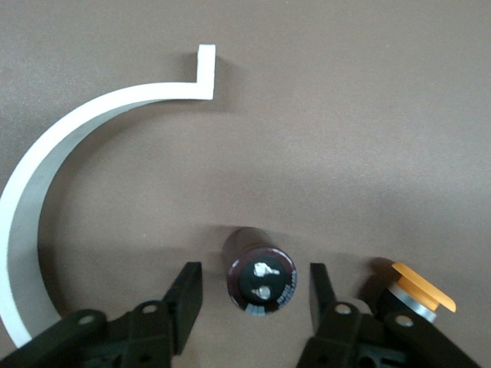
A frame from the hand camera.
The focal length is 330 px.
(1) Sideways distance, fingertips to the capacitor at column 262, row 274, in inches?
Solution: 0.2 in to the right
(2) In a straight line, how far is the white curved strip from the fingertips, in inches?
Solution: 3.9 in
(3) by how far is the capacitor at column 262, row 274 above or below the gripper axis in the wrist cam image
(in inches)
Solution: 0.9 in up
